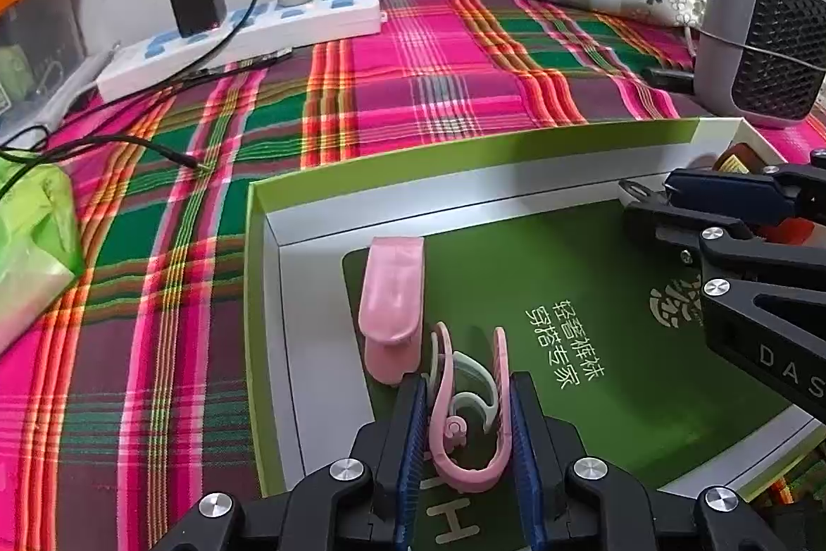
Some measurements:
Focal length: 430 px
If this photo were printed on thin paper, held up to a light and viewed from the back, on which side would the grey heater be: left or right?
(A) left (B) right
(A) left

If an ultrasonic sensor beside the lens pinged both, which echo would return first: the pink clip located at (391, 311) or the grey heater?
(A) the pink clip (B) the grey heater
(A) the pink clip

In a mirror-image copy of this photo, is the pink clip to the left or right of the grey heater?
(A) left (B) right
(B) right

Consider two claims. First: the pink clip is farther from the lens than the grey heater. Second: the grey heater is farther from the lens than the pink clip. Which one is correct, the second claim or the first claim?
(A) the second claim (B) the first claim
(A) the second claim

